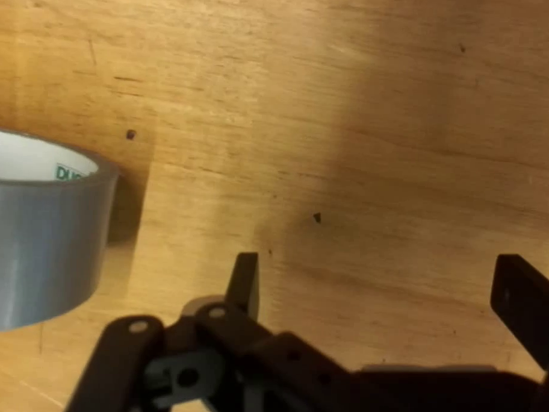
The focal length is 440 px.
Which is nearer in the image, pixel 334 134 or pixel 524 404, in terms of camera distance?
pixel 524 404

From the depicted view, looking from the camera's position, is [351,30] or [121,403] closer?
[121,403]

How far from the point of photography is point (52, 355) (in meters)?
0.23

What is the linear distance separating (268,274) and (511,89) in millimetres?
136

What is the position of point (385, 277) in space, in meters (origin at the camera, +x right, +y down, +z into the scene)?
(0.053, 0.034, 0.207)

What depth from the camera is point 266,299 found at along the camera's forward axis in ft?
0.71

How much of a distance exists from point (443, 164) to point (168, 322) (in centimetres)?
15.2

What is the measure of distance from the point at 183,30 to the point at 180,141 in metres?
0.05

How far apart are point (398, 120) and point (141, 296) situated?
14.8 cm

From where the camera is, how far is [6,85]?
0.20 metres

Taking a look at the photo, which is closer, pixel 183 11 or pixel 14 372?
pixel 183 11

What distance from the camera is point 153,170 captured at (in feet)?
0.68

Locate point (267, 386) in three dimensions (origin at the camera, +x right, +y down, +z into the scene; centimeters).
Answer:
(-0.1, 3.7, 8.9)

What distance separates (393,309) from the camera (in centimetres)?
21.0

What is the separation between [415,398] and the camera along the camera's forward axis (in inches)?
3.38

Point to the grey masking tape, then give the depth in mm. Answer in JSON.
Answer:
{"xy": [6, 253], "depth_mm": 144}

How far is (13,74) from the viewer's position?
20.3 centimetres

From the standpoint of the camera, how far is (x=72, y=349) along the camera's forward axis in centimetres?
23.1
